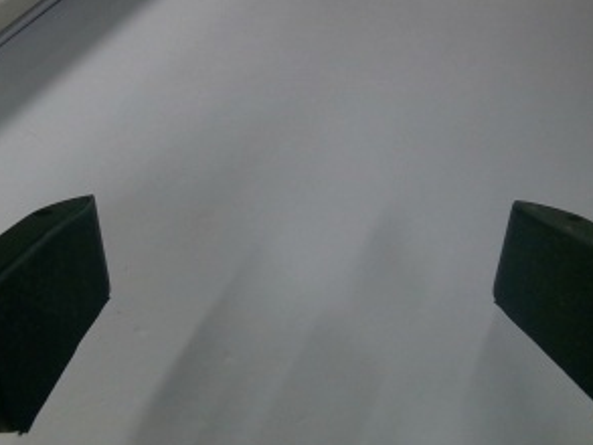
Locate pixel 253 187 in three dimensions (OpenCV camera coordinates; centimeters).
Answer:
(-1.5, -1.3, 15.7)

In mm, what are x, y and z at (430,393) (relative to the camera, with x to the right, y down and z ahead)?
(37, 47, 122)

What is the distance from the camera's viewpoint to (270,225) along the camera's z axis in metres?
0.149

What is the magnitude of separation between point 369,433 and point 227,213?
0.081 meters

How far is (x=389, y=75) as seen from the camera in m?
0.184

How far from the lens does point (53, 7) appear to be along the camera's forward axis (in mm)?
207

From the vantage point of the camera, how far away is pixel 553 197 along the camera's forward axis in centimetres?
15.5

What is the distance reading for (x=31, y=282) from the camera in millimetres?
69

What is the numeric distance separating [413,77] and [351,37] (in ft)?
0.115

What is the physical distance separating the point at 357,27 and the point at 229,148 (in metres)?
0.086

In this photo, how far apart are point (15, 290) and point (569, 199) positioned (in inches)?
6.48

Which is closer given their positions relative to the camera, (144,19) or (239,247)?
(239,247)

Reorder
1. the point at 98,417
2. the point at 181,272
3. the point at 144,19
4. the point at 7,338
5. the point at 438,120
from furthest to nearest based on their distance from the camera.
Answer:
the point at 144,19, the point at 438,120, the point at 181,272, the point at 98,417, the point at 7,338

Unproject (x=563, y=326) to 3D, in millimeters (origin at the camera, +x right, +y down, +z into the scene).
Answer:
(47, 19, 80)

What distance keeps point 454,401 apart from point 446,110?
108 mm

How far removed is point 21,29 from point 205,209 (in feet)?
0.453

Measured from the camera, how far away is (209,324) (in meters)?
0.131

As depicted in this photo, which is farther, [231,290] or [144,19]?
[144,19]

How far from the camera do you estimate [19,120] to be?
0.173 m

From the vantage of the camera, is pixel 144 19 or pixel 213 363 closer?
pixel 213 363

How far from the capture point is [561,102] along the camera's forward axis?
17.8 centimetres

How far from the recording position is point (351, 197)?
0.155 meters

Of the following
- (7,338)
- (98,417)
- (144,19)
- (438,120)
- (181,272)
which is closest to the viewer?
(7,338)
